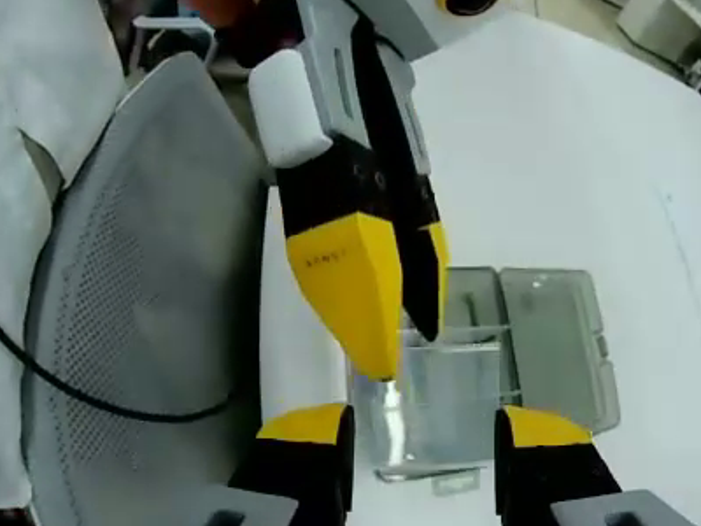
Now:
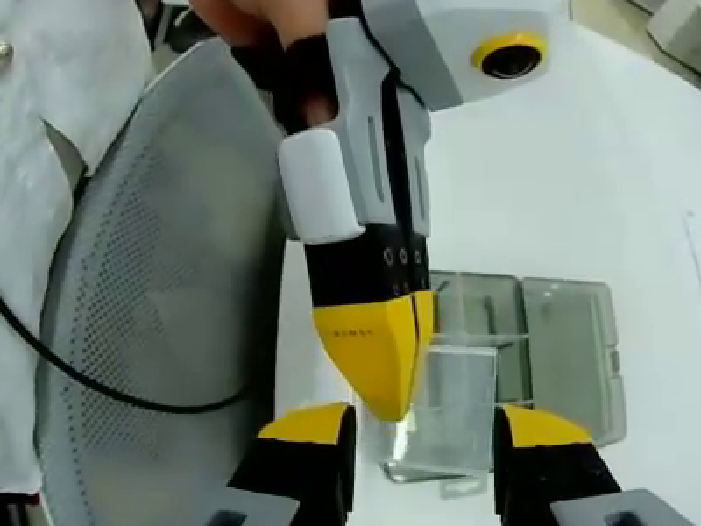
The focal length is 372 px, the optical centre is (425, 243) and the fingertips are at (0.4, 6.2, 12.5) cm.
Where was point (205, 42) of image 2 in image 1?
[176, 57]
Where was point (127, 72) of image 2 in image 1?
[100, 88]
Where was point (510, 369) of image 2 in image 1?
[496, 360]
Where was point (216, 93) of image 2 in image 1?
[189, 108]
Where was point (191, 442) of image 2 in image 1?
[180, 453]
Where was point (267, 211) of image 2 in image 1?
[245, 222]
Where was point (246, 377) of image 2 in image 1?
[231, 386]
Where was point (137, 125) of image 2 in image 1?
[112, 137]
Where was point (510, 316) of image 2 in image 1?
[491, 308]
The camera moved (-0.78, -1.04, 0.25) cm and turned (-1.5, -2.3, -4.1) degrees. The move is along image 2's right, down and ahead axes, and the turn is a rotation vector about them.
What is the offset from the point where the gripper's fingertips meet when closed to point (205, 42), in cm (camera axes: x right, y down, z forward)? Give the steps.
Match in image 1: (176, 57)
Lens distortion: too large to triangulate
Depth by eye ≈ 19.8 cm
Right of the camera ≈ -15.3 cm
Down from the camera ≈ -14.0 cm
Offset = (right, down, depth) − fingertips = (-15.3, -14.0, 19.8) − (0.4, 6.2, 12.5) = (-15.7, -20.2, 7.3) cm
Is that point where the fingertips would close? no
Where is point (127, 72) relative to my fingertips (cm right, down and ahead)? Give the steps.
Match in image 1: (100, 88)
Lens distortion: too large to triangulate
Depth by eye ≈ 14.1 cm
Right of the camera ≈ -16.7 cm
Down from the camera ≈ -9.6 cm
Offset = (right, down, depth) − fingertips = (-16.7, -9.6, 14.1) − (0.4, 6.2, 12.5) = (-17.1, -15.8, 1.6) cm
Is that point where the fingertips would close? no
